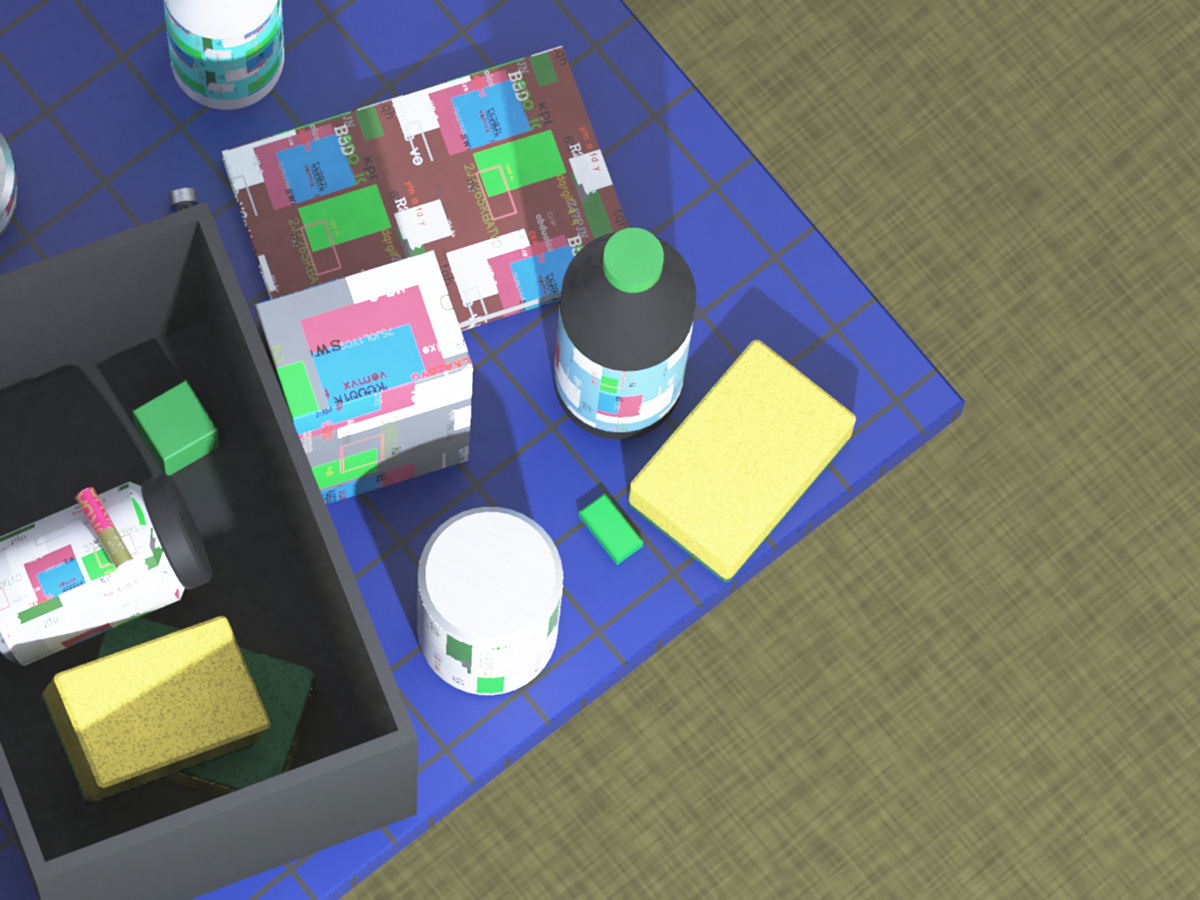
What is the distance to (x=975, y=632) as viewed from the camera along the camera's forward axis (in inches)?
148.53

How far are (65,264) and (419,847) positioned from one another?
101.5 cm

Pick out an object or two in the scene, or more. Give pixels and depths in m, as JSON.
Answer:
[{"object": "bottle", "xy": [623, 334], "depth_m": 2.792}, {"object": "sponge", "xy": [741, 460], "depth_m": 2.903}]

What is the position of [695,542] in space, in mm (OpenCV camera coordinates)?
(50, 49, 2896)

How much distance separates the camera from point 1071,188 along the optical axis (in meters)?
3.87

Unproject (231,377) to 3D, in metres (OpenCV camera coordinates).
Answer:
(-0.197, -0.039, 2.940)

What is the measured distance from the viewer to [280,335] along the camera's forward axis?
9.095 feet

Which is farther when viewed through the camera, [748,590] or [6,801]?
[748,590]

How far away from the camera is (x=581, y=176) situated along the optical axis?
2.97 meters

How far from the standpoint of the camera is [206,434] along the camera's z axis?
9.507 ft

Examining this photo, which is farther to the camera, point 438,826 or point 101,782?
point 438,826

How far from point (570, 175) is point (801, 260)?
0.13 meters

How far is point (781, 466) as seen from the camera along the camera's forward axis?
9.522ft

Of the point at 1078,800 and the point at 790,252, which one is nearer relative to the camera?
the point at 790,252

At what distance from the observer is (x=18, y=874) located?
2863mm

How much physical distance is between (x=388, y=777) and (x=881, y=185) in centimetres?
118.5

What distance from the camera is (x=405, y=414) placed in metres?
2.81

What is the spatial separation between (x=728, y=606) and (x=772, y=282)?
0.83 meters
